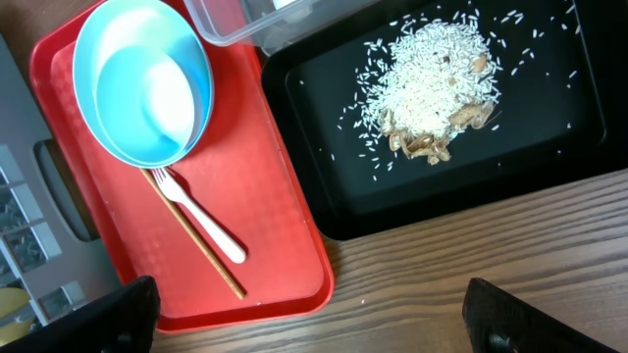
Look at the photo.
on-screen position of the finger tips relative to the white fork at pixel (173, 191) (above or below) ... below
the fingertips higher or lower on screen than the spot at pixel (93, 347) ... higher
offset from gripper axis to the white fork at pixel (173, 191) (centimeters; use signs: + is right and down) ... [-17, 11]
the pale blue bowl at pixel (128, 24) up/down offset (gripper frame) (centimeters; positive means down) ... -8
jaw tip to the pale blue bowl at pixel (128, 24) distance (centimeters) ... 37
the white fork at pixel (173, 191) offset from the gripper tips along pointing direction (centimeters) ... 27
